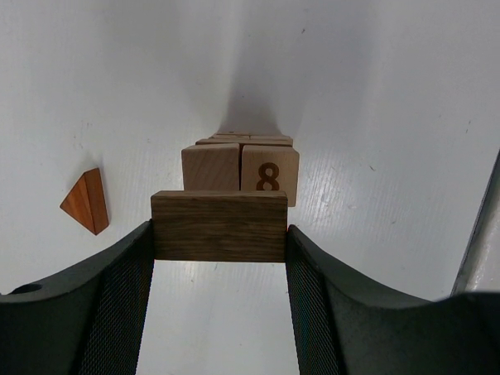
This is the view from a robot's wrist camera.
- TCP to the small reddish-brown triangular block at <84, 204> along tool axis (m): 0.091
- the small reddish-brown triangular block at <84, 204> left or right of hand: left
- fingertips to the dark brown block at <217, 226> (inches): 0.3
